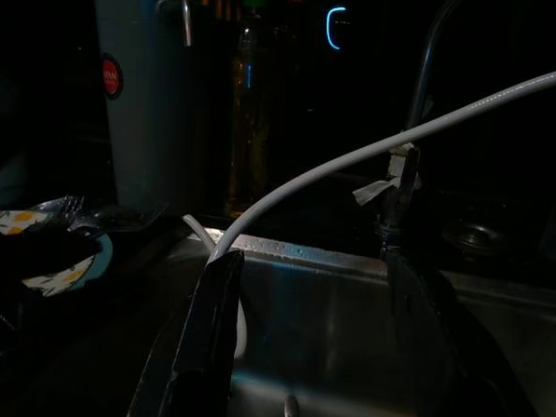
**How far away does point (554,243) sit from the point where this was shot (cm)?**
43.9 centimeters.

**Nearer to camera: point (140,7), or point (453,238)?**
Point (140,7).

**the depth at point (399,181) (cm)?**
42.1 centimeters.

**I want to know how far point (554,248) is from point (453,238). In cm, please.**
11.4 centimeters.

